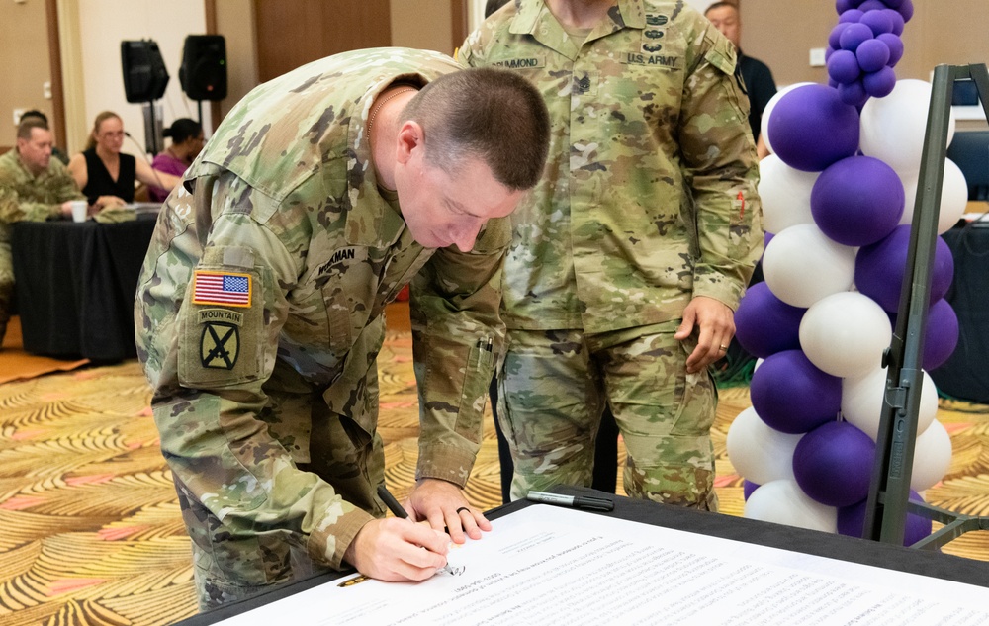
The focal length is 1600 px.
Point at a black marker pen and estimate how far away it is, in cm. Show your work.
Position in the image: (572, 500)
Edges: (526, 495), (614, 505)
Span in the image = √((614 − 526)² + (505 − 495)²) = 89 px
Actual span ≈ 13.8 cm
Depth = focal length × actual span / span in the image = 1600 × 13.8 / 89 = 248.1 cm
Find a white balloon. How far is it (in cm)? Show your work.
Position in the image: (899, 126)
Edges: (885, 161), (916, 80)
Span in the image = √((916 − 885)² + (161 − 80)²) = 87 px
Actual span ≈ 19.3 cm
Depth = focal length × actual span / span in the image = 1600 × 19.3 / 87 = 354.9 cm
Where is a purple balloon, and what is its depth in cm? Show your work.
Position in the image: (893, 268)
Edges: (855, 271), (953, 265)
Span in the image = √((953 − 855)² + (271 − 265)²) = 98 px
Actual span ≈ 22.0 cm
Depth = focal length × actual span / span in the image = 1600 × 22.0 / 98 = 359.2 cm
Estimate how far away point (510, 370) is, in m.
3.32
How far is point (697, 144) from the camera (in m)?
3.25
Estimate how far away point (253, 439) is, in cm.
237.2
